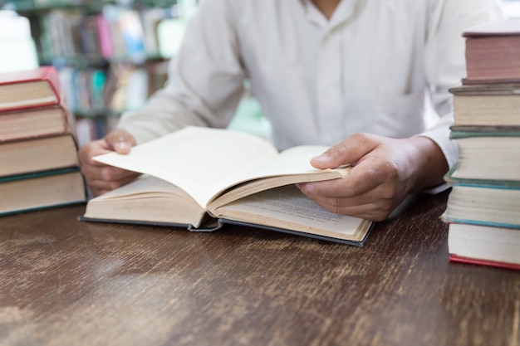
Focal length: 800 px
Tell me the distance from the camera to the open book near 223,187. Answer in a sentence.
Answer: It's about 30.8 inches away.
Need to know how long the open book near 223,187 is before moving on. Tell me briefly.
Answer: Around 11.4 inches, longest side.
